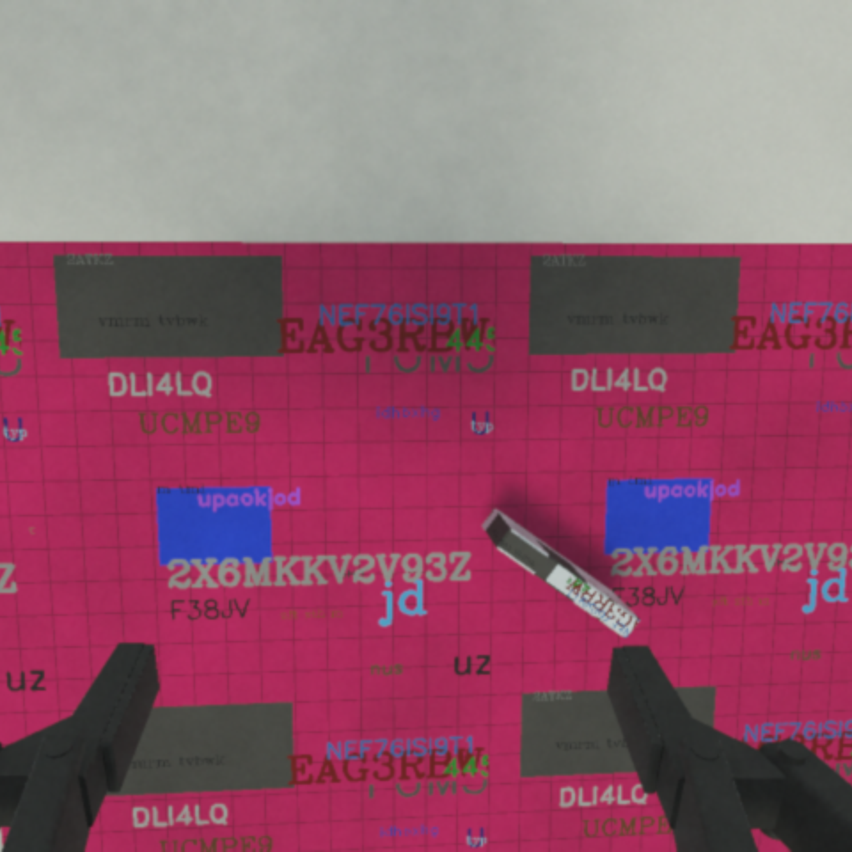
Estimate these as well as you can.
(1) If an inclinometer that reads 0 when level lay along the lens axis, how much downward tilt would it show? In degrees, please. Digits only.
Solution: 80
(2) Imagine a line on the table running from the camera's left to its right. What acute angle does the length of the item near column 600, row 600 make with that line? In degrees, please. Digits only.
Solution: 36
